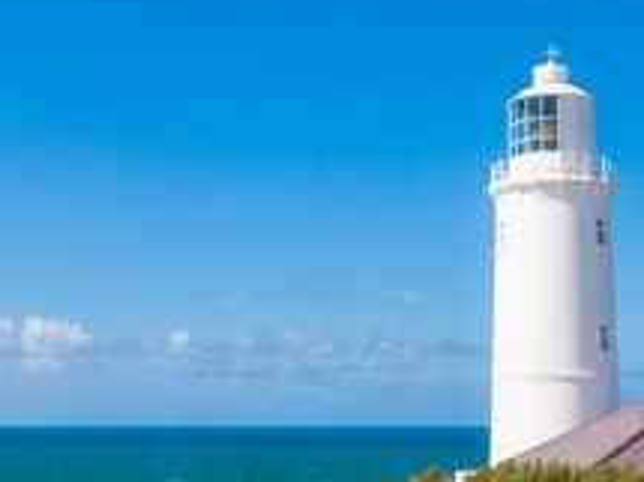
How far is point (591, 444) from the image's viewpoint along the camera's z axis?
38.2 meters

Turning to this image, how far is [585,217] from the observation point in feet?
134

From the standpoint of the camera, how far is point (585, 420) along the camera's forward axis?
1578 inches

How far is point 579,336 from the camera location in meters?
40.5

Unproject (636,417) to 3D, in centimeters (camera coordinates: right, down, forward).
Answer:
(904, 510, 3912)

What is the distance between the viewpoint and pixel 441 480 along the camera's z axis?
38450mm

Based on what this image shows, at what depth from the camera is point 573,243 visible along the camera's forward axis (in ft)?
133

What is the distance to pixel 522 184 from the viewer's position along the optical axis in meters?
41.3

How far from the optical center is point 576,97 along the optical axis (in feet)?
136

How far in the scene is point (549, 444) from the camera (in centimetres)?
3924
